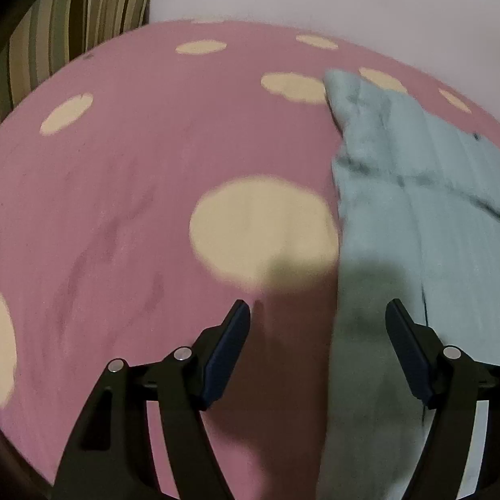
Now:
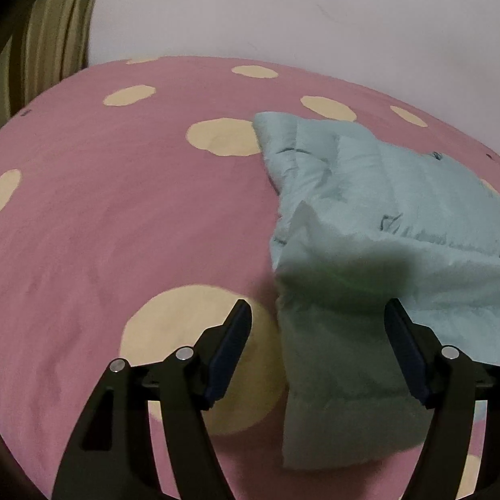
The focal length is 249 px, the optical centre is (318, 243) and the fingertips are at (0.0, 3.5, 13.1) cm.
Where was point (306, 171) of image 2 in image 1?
[366, 117]
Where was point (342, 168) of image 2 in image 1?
[393, 125]
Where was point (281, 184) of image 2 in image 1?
[346, 123]
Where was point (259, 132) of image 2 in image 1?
[328, 83]
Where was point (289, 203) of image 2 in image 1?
[353, 133]
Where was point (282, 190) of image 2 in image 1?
[346, 128]
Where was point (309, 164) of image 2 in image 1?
[368, 113]
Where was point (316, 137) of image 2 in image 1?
[374, 95]
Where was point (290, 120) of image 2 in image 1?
[354, 77]
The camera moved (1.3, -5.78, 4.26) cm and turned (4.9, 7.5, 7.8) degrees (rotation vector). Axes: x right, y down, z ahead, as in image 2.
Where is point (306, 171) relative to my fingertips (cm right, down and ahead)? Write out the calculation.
Match in image 1: (366, 117)
Lens distortion: too large to triangulate
Depth ≈ 21.0 cm
Right of the camera ≈ -1.0 cm
Down from the camera ≈ -6.3 cm
From the fingertips = (right, down, depth) - fingertips = (-1.0, -6.3, 21.0) - (0.0, 3.5, 13.1) = (-1.0, -9.8, 7.9) cm
Between the fingers? no
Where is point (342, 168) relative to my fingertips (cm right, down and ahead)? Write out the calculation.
Match in image 1: (393, 125)
Lens distortion: too large to triangulate
Depth ≈ 23.8 cm
Right of the camera ≈ 2.4 cm
Down from the camera ≈ -7.4 cm
From the fingertips = (right, down, depth) - fingertips = (2.4, -7.4, 23.8) - (0.0, 3.5, 13.1) = (2.4, -10.9, 10.7) cm
Between the fingers? no
